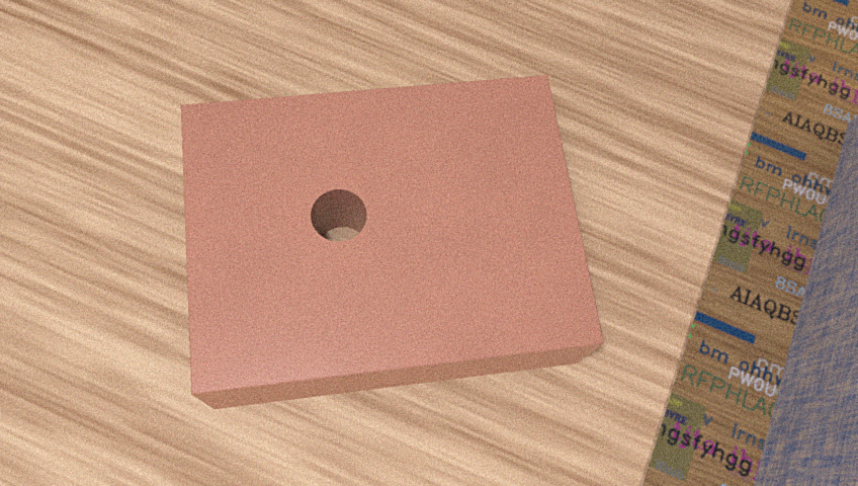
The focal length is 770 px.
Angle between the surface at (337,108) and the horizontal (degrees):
0°
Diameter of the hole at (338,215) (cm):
2.5 centimeters
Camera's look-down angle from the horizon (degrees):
70°
